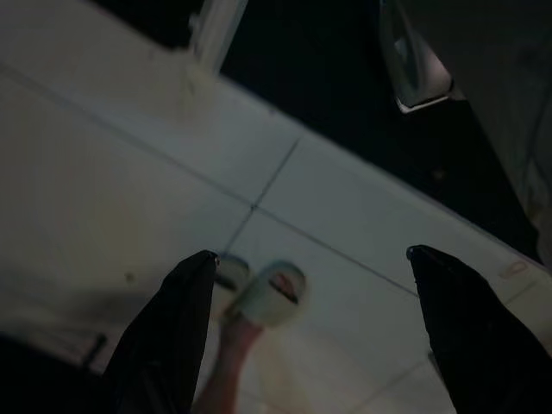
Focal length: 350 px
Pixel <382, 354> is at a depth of 898 mm.
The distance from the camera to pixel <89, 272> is 852 mm.
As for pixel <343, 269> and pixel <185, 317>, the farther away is pixel <343, 269>.
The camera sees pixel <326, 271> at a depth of 794 mm.
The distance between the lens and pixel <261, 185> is 701 mm.
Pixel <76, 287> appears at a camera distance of 869 mm.
